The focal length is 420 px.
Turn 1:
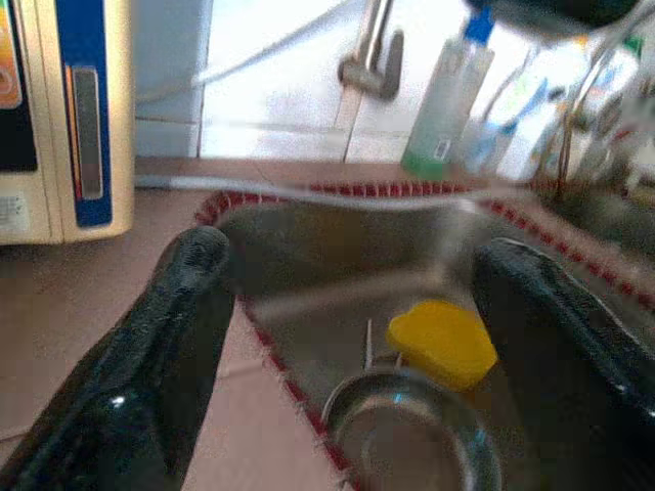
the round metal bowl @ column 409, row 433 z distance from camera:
38.3 centimetres
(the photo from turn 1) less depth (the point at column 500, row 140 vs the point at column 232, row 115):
The point at column 232, row 115
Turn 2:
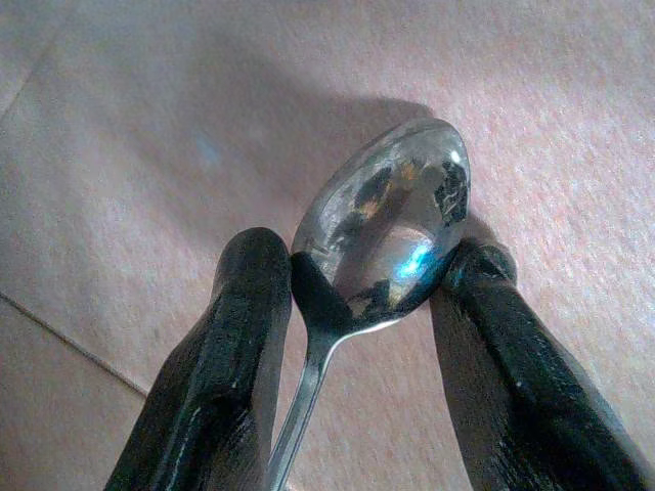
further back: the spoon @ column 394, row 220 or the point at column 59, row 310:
The point at column 59, row 310
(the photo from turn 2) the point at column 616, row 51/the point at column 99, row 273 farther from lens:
The point at column 99, row 273
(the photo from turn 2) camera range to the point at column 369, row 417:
10.1 centimetres
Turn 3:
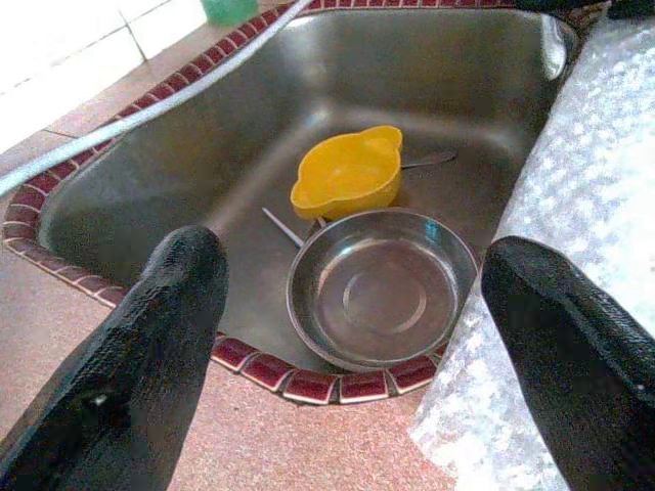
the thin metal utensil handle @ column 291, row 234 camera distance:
41.4 centimetres
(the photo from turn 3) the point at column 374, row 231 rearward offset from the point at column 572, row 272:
30.5 centimetres
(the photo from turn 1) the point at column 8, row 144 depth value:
18.5 centimetres
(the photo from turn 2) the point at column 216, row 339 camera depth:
6.6 centimetres
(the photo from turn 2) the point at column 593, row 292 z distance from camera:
9.7 centimetres
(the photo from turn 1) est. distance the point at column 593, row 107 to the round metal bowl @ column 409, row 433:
62.6 centimetres
